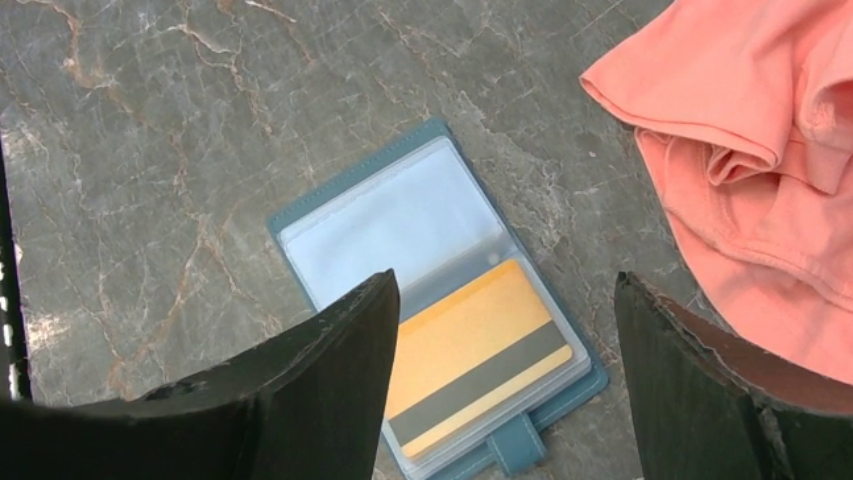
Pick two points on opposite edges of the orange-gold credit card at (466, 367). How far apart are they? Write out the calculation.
True size ≈ 5.3 cm
Opposite edges: (429, 308), (492, 408)
Size in the image = √((492 − 429)² + (408 − 308)²) = 118 px
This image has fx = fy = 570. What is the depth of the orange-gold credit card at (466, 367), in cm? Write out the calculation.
Distance from the camera = focal length × true size / size in the image = 570 × 5.3 / 118 = 25.6 cm
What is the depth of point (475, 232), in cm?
27.4
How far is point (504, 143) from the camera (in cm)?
29.8
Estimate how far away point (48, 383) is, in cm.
27.6
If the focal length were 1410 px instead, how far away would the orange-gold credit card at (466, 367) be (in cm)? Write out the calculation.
Distance from the camera = focal length × true size / size in the image = 1410 × 5.3 / 118 = 63.3 cm
